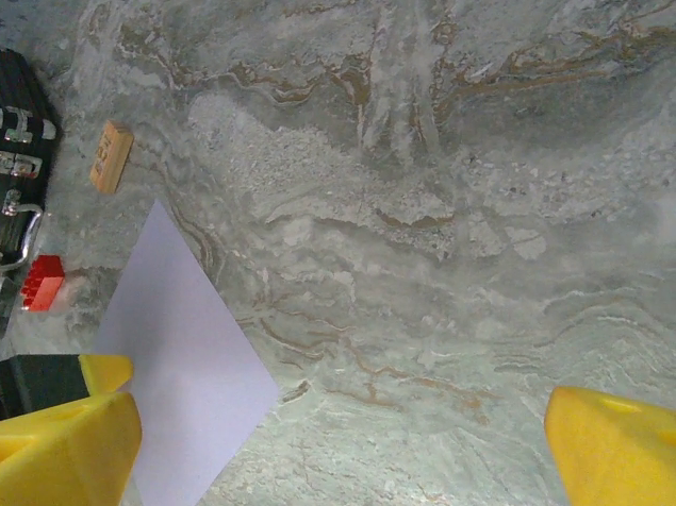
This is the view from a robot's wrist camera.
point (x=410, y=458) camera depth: 19.2 cm
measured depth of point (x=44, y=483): 6.6 cm
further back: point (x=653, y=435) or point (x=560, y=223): point (x=560, y=223)
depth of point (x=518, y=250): 16.6 cm
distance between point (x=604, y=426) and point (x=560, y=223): 9.9 cm
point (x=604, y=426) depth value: 7.5 cm
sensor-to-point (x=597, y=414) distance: 7.6 cm
